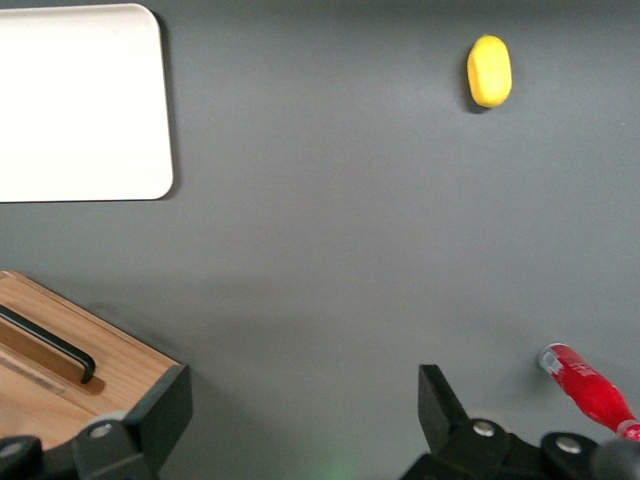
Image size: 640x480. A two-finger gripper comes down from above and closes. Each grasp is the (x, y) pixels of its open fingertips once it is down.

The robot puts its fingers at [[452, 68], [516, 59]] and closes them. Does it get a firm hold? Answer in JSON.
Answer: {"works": true}

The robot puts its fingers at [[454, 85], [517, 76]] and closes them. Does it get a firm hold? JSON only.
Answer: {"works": true}

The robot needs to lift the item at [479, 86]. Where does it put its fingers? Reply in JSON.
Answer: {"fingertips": [[463, 51], [506, 102]]}

